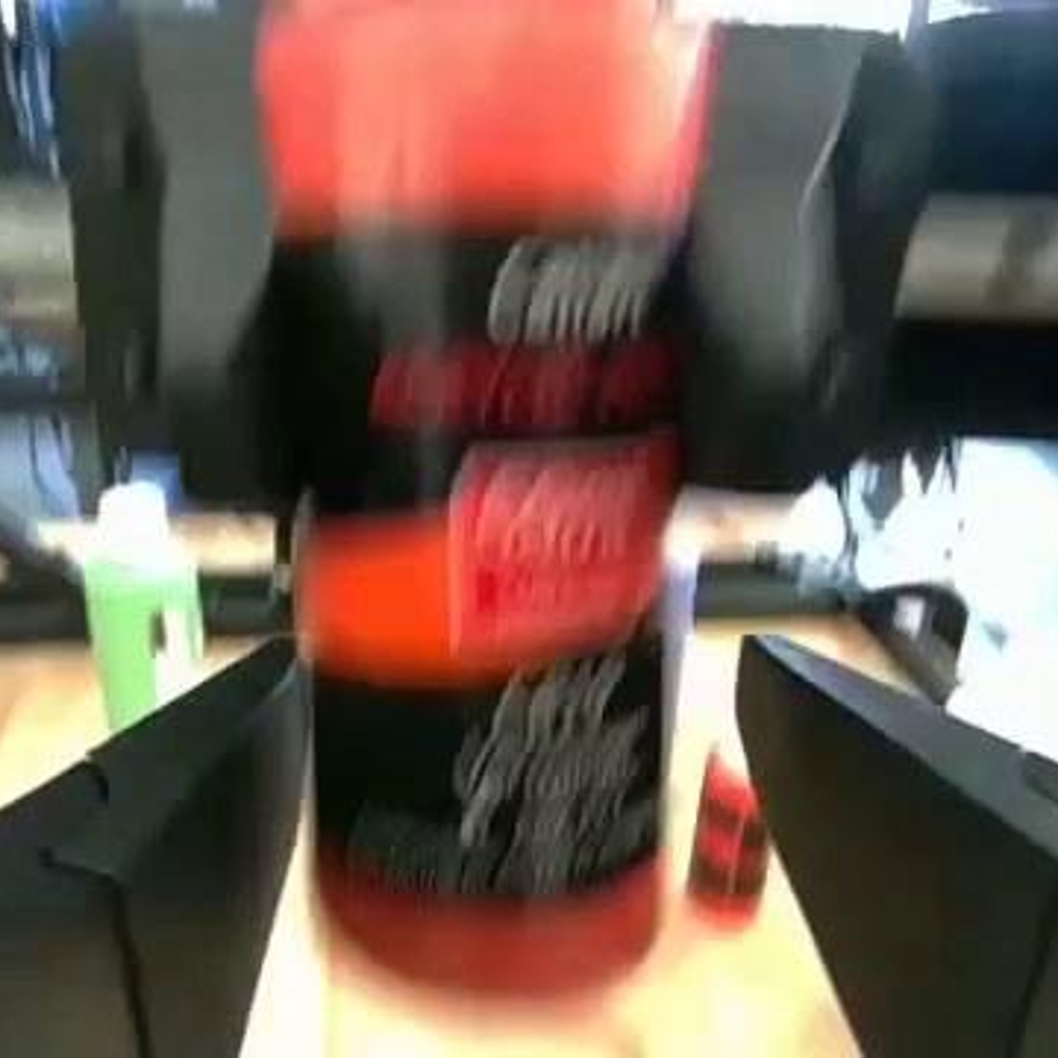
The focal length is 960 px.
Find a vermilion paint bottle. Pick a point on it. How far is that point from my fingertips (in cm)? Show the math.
Where the fingertips would meet: pixel (549, 683), depth ~ 10.9 cm
Vermilion paint bottle: pixel (483, 121), depth ~ 6.9 cm
Ahead = object depth - fingertip depth = 6.9 - 10.9 = -4.0 cm
Right of the fingertips ~ -0.9 cm
Down from the fingertips ~ -4.7 cm
Distance = sqrt(ahead**2 + right**2 + down**2) = sqrt((-4.0)**2 + (-0.9)**2 + (-4.7)**2) = 6.2 cm
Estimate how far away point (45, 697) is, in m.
0.568
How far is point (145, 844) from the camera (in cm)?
6.3
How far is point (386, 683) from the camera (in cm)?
8.2
